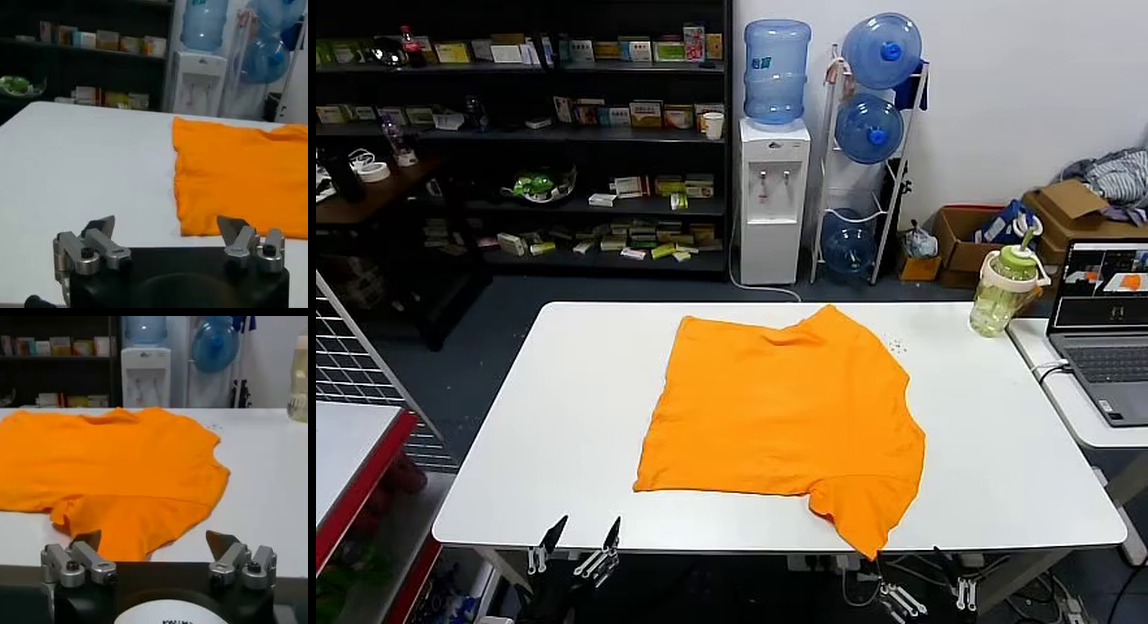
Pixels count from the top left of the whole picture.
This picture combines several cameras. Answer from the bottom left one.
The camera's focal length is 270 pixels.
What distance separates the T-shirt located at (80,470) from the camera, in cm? 45.2 centimetres
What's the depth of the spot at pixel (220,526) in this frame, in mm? 335 millimetres
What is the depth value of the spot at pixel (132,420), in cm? 66.7 centimetres
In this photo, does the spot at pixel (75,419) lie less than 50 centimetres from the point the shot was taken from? no
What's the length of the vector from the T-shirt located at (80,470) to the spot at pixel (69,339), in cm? 172.3 centimetres
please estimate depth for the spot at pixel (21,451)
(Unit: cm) 51.9 centimetres
